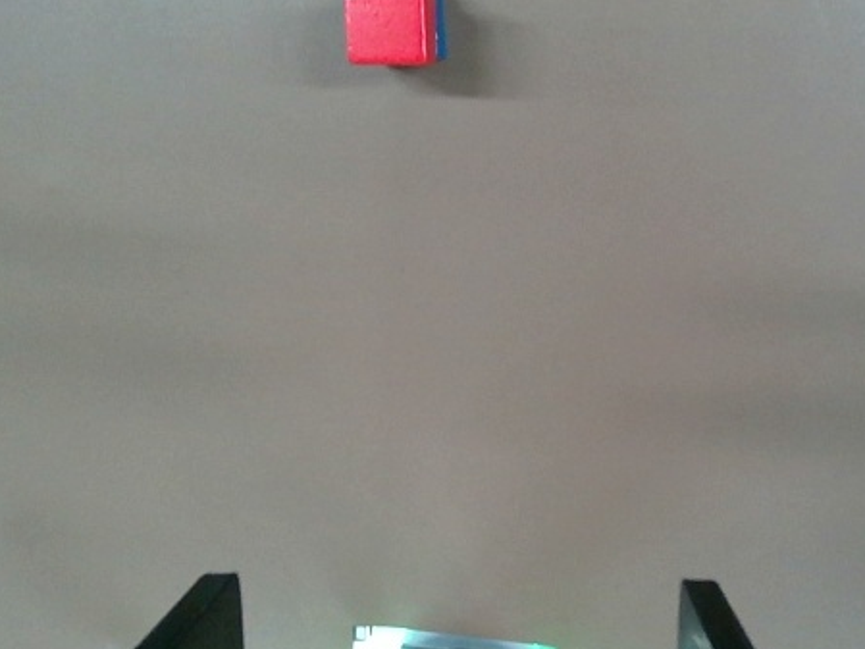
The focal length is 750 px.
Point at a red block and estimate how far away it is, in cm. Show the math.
Position in the image: (392, 20)
Endpoints: (347, 22), (434, 22)
Size in the image = 434 - 347 = 87 px
Actual size: about 5.3 cm
Depth = focal length * actual size / size in the image = 750 * 5.3 / 87 = 45.7 cm
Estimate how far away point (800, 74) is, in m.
0.54
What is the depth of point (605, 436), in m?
0.64
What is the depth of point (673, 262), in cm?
58.7
